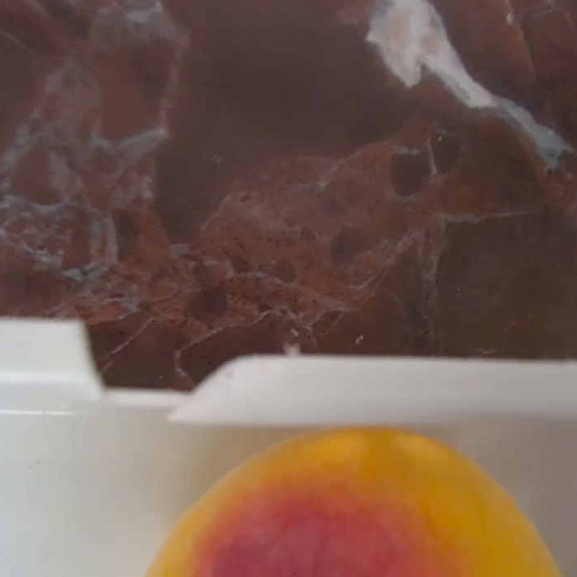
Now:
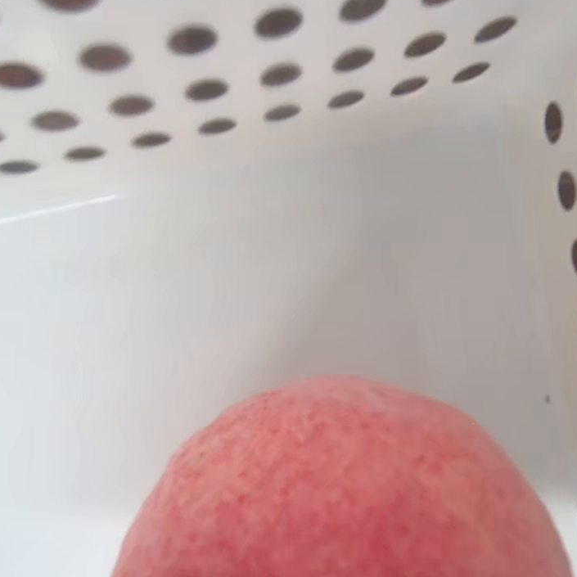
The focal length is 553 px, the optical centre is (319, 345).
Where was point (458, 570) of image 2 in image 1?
moved
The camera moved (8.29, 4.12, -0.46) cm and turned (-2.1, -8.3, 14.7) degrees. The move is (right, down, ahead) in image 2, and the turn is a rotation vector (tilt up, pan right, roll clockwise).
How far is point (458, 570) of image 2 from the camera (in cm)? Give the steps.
Match in image 1: it moved, so can't triangulate
Depth by eye ≈ 6.6 cm
